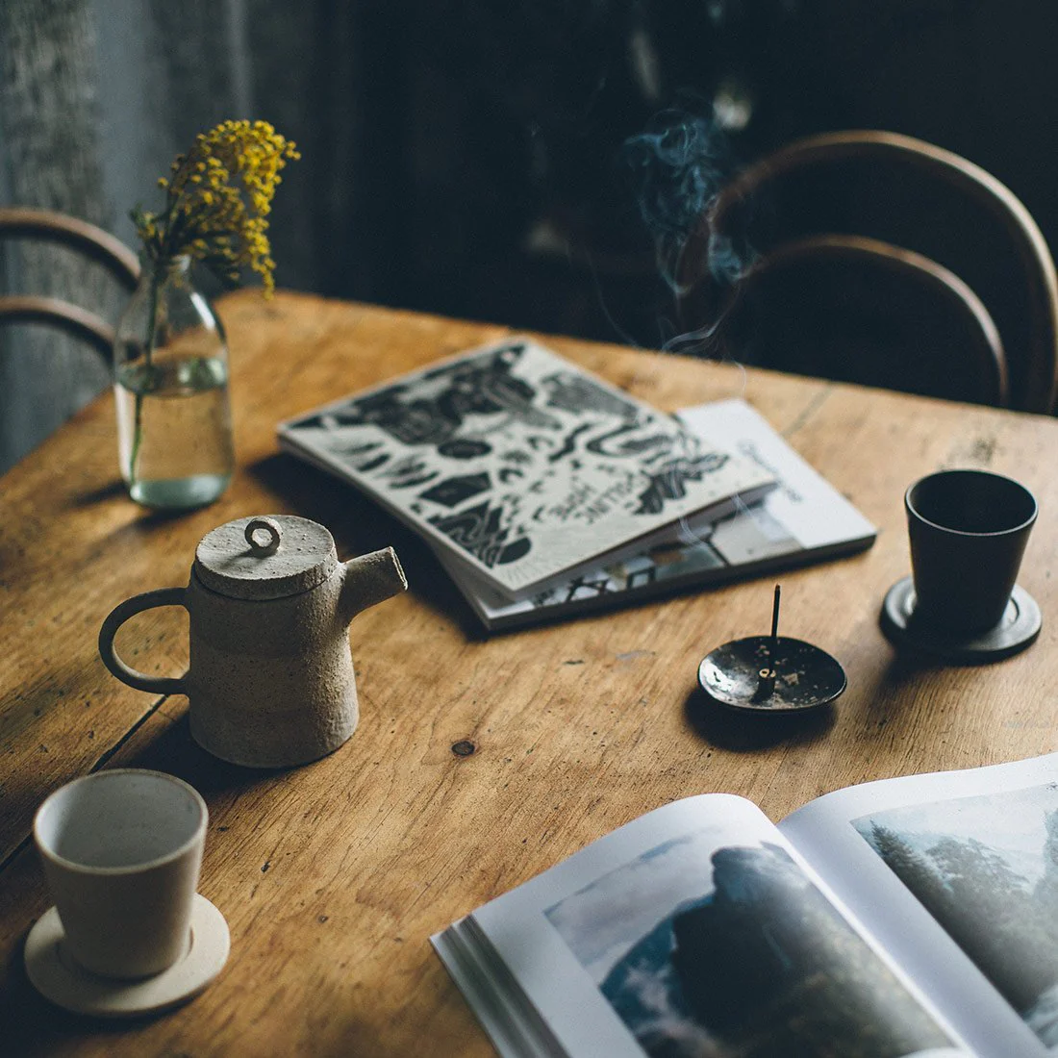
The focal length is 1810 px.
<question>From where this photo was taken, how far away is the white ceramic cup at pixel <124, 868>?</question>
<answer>77.7 cm</answer>
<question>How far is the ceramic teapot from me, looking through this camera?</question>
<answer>90.1 cm</answer>
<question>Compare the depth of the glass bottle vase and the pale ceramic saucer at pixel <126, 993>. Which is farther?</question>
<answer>The glass bottle vase</answer>
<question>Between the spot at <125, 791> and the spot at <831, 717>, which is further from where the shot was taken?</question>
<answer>The spot at <831, 717></answer>
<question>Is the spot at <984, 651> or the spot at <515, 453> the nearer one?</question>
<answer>The spot at <984, 651></answer>
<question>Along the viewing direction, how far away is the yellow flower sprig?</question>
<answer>104.9 cm</answer>
